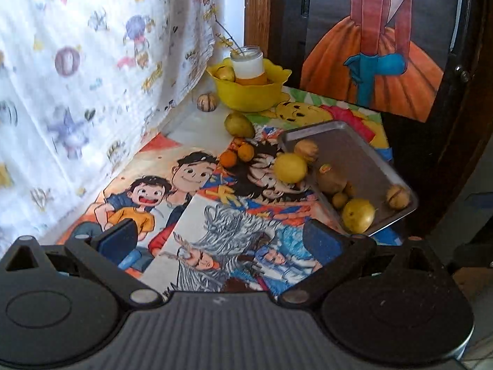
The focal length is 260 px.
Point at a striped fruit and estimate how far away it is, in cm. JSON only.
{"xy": [207, 100], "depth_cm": 65.9}
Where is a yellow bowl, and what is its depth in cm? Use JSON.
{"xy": [249, 93], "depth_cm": 60.5}
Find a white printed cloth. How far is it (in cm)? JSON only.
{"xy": [60, 37], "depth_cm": 22.6}
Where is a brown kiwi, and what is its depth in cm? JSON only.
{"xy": [331, 179], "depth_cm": 41.8}
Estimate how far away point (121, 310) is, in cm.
5.2
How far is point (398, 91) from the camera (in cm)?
82.9
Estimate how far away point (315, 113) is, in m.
0.684
